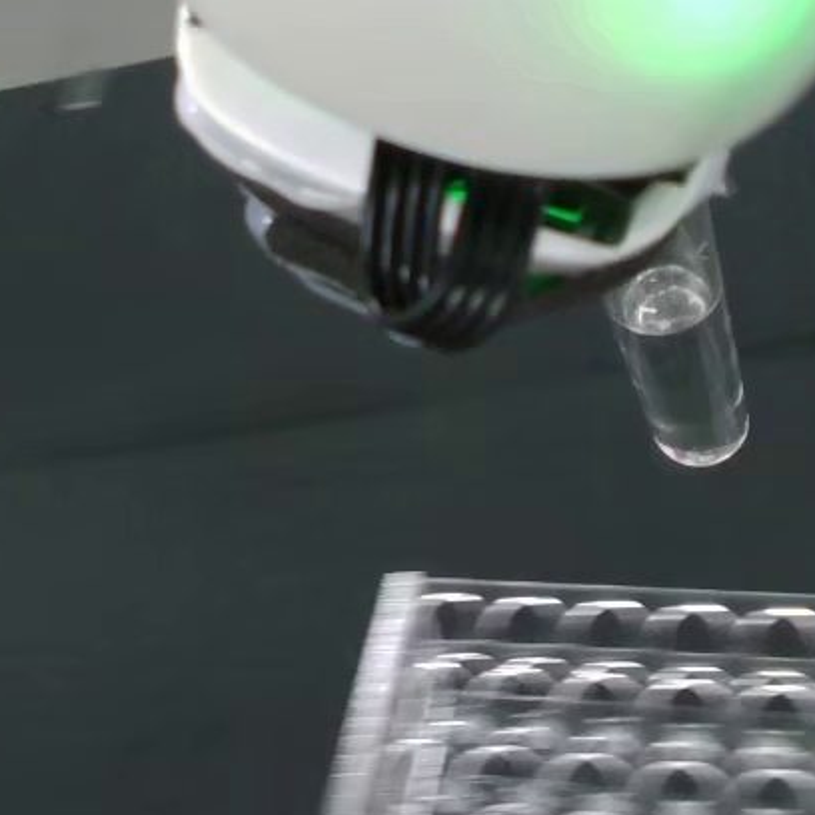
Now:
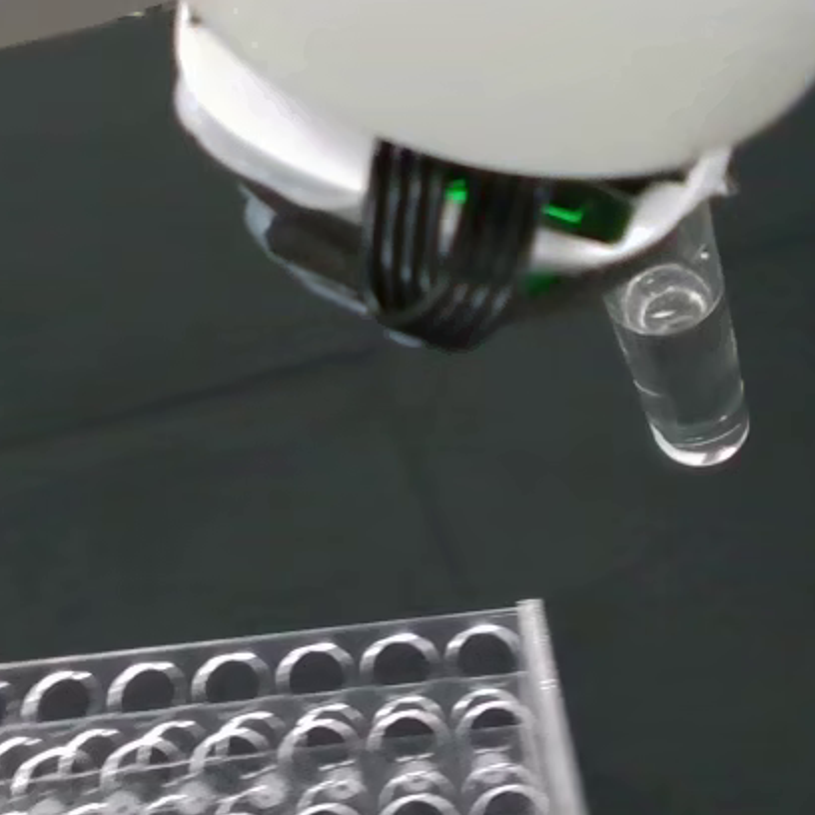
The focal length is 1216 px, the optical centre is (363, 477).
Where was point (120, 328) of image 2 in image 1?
[746, 257]
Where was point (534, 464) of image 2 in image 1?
out of view
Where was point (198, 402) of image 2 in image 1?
out of view
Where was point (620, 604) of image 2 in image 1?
out of view
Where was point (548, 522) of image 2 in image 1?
out of view
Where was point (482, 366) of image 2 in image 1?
out of view
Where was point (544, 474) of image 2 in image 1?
out of view
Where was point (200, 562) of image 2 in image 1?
out of view
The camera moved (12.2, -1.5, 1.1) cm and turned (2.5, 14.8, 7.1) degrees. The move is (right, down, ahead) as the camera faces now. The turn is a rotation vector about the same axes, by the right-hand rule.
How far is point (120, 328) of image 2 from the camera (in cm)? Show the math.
Same point in image 1: (746, 257)
Lens distortion: small
With the camera's turn undone = (746, 257) rotated by (-2.5, -14.8, -7.1) degrees = (394, 295)
Disparity in x = 394 - 120 = 274 px
Pixels from centre = 394 - 363 = 31 px
Depth = (focal length * move right - pixels from centre * move ahead) / disparity = (1216 * 12.2 - 31 * 1.1) / 274 = (14835.2 - 34.1) / 274 = 14801.1 / 274 = 54.0 cm
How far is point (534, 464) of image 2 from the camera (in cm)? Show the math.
Same point in image 1: out of view, so can't triangulate
Depth: about 46.6 cm
